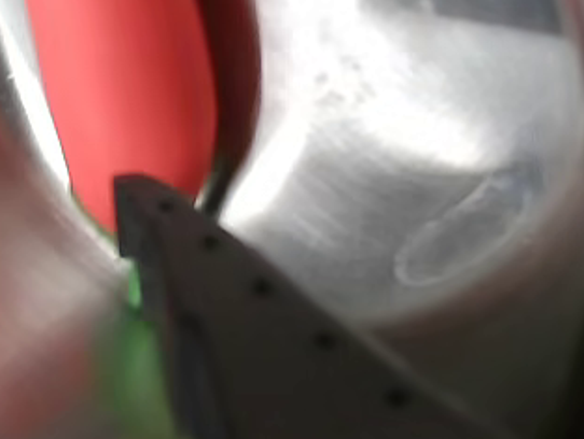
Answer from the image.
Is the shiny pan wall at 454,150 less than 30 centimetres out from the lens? yes
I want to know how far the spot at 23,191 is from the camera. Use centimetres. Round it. 22 centimetres
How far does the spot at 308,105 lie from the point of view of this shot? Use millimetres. 184 millimetres
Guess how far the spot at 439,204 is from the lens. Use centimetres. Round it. 18 centimetres
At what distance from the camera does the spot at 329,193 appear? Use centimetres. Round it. 19 centimetres
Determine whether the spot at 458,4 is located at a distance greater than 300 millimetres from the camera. no
